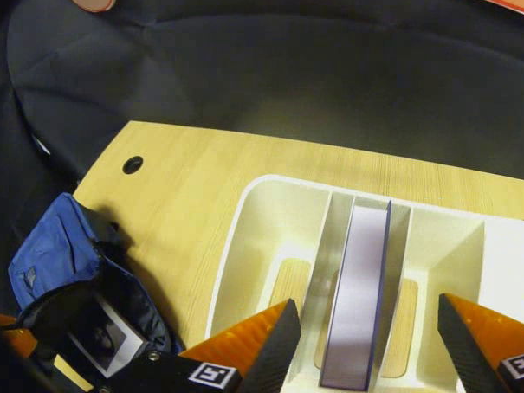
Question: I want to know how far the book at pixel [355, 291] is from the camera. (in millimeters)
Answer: 162

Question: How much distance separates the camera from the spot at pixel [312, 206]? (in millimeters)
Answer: 304

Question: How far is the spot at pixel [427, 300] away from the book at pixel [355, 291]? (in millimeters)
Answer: 250

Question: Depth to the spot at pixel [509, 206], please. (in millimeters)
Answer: 375

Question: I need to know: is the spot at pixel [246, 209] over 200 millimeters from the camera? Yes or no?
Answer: Yes.

